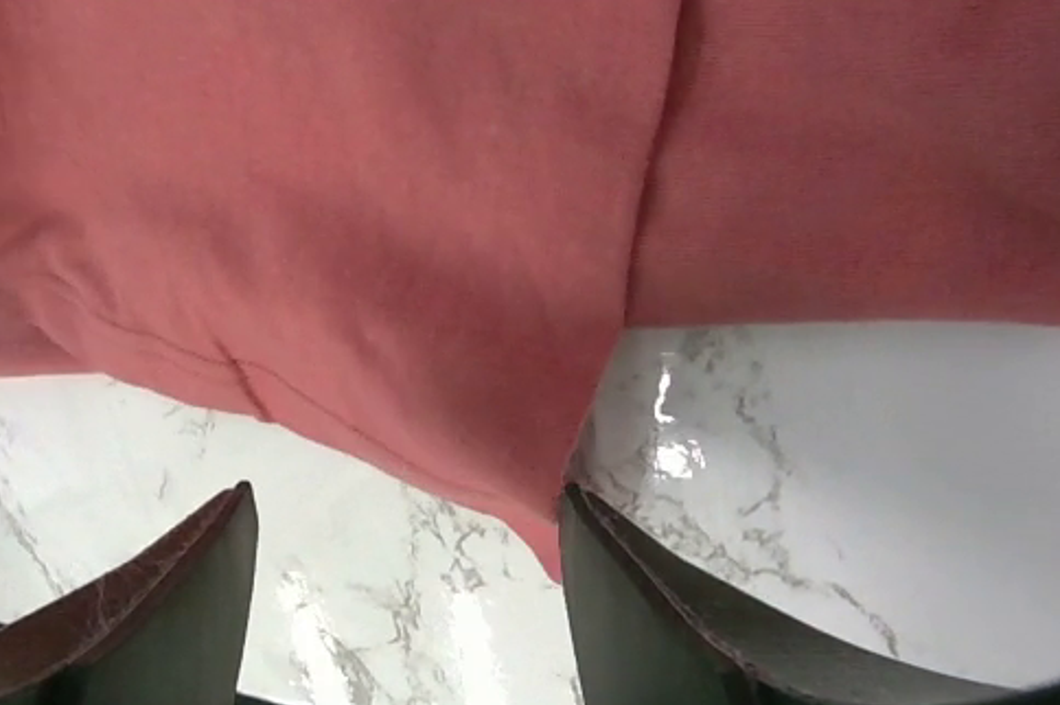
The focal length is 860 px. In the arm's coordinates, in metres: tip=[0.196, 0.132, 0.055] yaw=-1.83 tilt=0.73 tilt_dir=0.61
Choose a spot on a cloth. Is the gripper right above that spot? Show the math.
Cloth: pixel (340, 152)
Going straight down, the gripper lands at: (486, 445)
Error right in the image: about -0.039 m
Error up in the image: about 0.053 m
Image right, in the arm's axes = (cos(yaw), sin(yaw)) = (cos(-1.83), sin(-1.83)) = (-0.256, -0.967)
Image up, in the arm's axes = (-sin(yaw), cos(yaw)) = (0.967, -0.256)
Move = error right * image right + error up * image up = -0.039 * (-0.256, -0.967) + 0.053 * (0.967, -0.256) = (0.061, 0.024) m
New position = tip + move = (0.196, 0.132) + (0.061, 0.024) = (0.257, 0.156) m
Length of the move = sqrt(0.061^2 + 0.024^2) = 0.066 m
Lined up (within 0.02 m)? 0.066 >= 0.02, so no
